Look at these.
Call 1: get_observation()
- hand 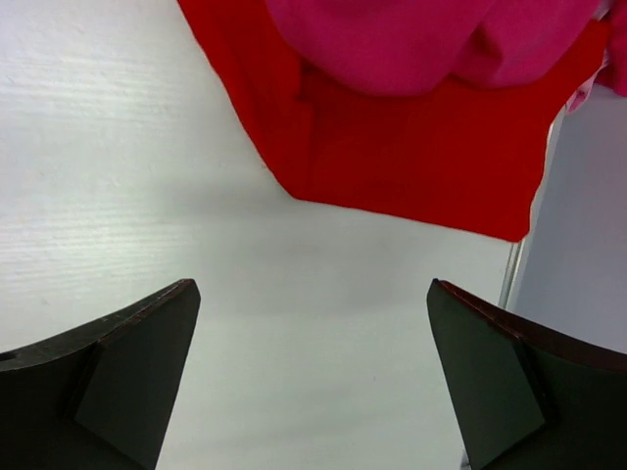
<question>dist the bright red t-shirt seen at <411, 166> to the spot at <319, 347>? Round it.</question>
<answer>14 centimetres</answer>
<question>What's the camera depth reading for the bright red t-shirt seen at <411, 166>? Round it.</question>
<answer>25 centimetres</answer>
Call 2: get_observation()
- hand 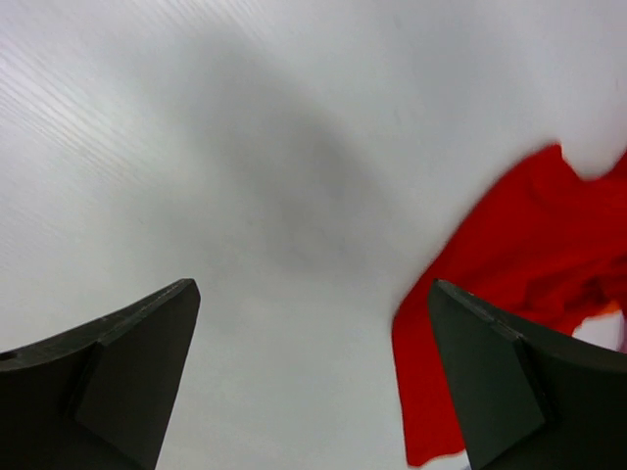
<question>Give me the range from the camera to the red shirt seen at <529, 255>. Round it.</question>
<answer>27 centimetres</answer>
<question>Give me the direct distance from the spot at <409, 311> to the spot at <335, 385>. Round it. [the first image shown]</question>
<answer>8 centimetres</answer>
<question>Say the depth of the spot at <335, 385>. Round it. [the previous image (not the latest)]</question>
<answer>29 centimetres</answer>
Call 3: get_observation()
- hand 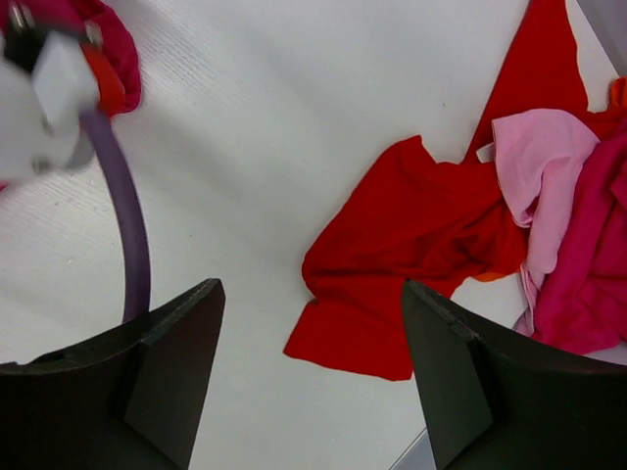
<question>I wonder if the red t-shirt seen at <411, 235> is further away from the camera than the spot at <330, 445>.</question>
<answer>no</answer>
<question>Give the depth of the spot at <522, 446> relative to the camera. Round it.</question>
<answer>6 centimetres</answer>
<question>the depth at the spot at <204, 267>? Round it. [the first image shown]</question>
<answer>24 centimetres</answer>
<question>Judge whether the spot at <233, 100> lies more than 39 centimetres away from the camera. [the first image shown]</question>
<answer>no</answer>
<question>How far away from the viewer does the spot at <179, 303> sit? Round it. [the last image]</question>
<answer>11 centimetres</answer>
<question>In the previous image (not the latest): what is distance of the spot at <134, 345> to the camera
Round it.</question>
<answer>10 centimetres</answer>
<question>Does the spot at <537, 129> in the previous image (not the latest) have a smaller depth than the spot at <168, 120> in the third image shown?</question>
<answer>yes</answer>
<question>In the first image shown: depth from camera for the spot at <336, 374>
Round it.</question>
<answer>29 centimetres</answer>
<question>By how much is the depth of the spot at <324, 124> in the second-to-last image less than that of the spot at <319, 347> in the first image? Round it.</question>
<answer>5 centimetres</answer>
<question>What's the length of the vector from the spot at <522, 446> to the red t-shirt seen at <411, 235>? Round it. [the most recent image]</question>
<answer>30 centimetres</answer>
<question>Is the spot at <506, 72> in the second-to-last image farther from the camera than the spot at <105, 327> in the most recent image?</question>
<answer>no</answer>
